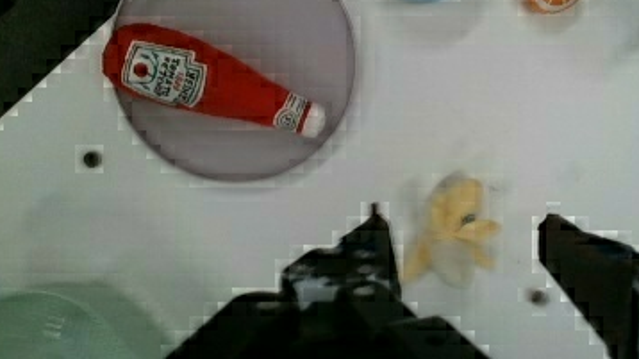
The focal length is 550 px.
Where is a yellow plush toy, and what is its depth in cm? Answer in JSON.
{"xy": [454, 229], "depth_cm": 56.4}
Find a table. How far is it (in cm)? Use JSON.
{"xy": [511, 118], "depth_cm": 56.8}
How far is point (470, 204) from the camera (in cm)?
56.5
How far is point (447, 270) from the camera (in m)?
0.563
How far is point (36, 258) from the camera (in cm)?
55.4
